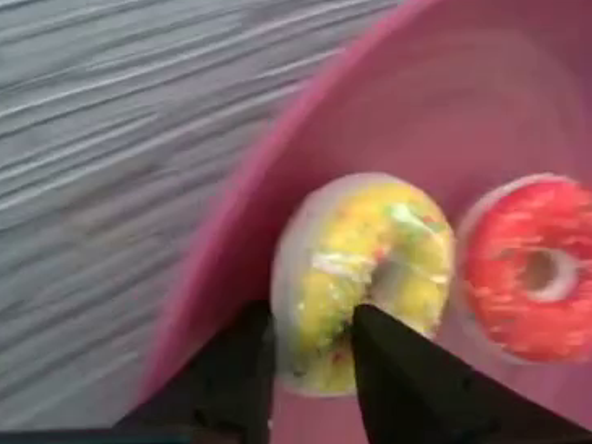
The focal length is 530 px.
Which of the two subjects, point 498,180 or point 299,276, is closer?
point 299,276

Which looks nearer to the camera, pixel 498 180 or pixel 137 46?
pixel 137 46

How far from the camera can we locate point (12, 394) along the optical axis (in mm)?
92

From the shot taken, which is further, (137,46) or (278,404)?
(278,404)

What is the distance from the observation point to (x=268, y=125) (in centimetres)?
11.1

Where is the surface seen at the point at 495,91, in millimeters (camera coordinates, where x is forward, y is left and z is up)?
(140, -52, 34)

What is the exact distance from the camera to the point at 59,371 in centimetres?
9.6

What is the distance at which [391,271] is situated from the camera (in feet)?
0.371

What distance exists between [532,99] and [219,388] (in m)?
0.124

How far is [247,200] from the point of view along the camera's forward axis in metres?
0.102

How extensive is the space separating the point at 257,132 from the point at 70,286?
47mm

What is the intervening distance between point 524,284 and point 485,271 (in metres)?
0.013

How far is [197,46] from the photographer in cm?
9.7

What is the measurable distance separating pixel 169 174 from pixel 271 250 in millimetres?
26

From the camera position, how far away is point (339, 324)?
0.104 metres

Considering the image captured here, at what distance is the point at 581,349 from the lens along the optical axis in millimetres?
139

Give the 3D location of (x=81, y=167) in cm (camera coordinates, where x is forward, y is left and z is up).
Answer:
(9.0, 3.7, 0.9)
